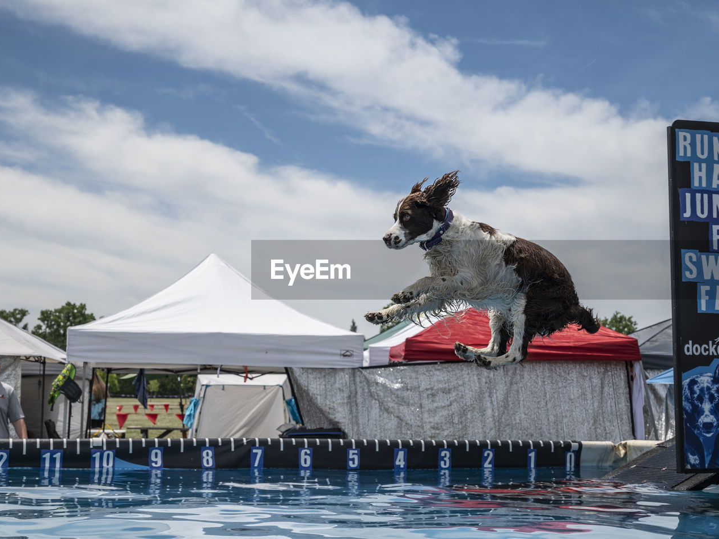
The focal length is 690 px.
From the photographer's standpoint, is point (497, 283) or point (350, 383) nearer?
point (497, 283)

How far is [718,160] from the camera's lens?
24.6 feet

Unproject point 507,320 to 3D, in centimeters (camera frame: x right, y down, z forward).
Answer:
(113, 39, 525)

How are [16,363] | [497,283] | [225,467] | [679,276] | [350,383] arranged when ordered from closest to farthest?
[497,283] < [679,276] < [225,467] < [350,383] < [16,363]

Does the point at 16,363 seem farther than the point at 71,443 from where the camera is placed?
Yes

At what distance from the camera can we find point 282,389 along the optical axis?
60.8 feet

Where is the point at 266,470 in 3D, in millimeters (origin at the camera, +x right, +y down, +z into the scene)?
(-1387, 3003, 10282)

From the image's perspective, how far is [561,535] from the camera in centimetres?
575

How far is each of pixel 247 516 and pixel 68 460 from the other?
4186 mm

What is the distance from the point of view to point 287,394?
69.7ft

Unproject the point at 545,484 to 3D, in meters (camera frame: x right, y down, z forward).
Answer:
(2.53, 2.93, 9.35)

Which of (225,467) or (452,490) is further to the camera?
(225,467)

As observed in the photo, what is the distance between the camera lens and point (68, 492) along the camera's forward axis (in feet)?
25.6

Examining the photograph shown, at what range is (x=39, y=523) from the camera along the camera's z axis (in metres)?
5.93

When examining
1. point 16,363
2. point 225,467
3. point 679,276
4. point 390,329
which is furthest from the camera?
point 390,329

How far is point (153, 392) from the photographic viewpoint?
252 feet

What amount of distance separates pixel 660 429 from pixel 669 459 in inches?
382

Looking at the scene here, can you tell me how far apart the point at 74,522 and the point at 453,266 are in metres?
4.06

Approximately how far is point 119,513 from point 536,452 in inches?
283

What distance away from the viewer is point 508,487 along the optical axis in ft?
29.6

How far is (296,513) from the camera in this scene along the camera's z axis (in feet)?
22.4

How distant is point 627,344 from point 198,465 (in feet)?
27.7

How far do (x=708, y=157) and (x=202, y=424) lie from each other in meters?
13.3
